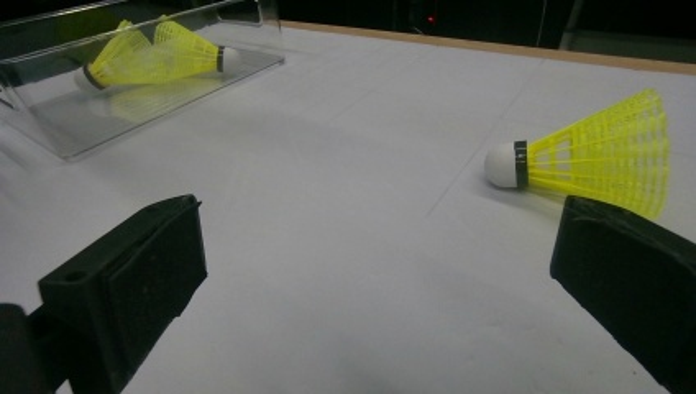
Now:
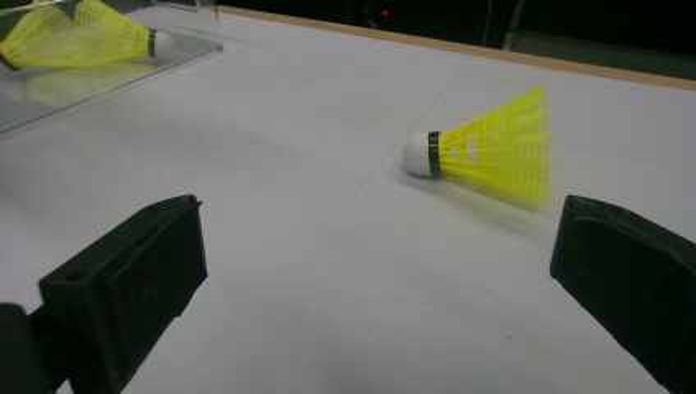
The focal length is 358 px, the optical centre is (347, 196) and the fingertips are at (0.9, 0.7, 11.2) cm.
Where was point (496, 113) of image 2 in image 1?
[596, 120]
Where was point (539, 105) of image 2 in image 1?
[653, 111]
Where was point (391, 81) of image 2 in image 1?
[458, 88]
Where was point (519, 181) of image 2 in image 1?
[627, 194]
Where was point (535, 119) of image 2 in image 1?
[650, 125]
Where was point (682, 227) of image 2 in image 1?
out of view
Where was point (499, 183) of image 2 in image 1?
[601, 196]
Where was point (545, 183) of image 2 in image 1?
[661, 197]
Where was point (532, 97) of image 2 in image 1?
[643, 102]
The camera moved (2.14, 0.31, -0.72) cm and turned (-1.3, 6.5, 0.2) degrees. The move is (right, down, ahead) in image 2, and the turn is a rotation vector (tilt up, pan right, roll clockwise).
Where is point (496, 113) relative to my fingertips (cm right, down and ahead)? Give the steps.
Same point in image 1: (596, 120)
Lens distortion: small
With the camera's turn undone = (596, 120) rotated by (1.3, -6.5, -0.2) degrees = (541, 116)
Disparity in x = 541 - 496 = 45 px
Pixels from centre = 541 - 347 = 194 px
Depth = (focal length × move right - pixels from centre × move ahead) / disparity = (358 × 2.14 - 194 × (-0.72)) / 45 = (766.12 - (-139.68)) / 45 = 905.8 / 45 = 20.1 cm
Right of the camera = (x - centre x) × depth / focal length = (496 - 347) × 20.1 / 358 = 8.4 cm
Down from the camera = (y - centre y) × depth / focal length = (113 - 196) × 20.1 / 358 = -4.7 cm
Offset = (right, down, depth) - fingertips = (8.4, -4.7, 20.1) - (0.9, 0.7, 11.2) = (7.5, -5.4, 8.9) cm
Between the fingers? no
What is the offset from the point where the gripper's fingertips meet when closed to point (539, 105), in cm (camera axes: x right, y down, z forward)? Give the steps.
Same point in image 1: (653, 111)
Lens distortion: small
With the camera's turn undone = (653, 111) rotated by (1.3, -6.5, -0.2) degrees = (590, 109)
Disparity in x = 590 - 539 = 51 px
Pixels from centre = 590 - 347 = 243 px
Depth = (focal length × move right - pixels from centre × move ahead) / disparity = (358 × 2.14 - 243 × (-0.72)) / 51 = (766.12 - (-174.96)) / 51 = 941.08 / 51 = 18.5 cm
Right of the camera = (x - centre x) × depth / focal length = (539 - 347) × 18.5 / 358 = 9.9 cm
Down from the camera = (y - centre y) × depth / focal length = (105 - 196) × 18.5 / 358 = -4.7 cm
Offset = (right, down, depth) - fingertips = (9.9, -4.7, 18.5) - (0.9, 0.7, 11.2) = (9.0, -5.4, 7.3) cm
Between the fingers? no
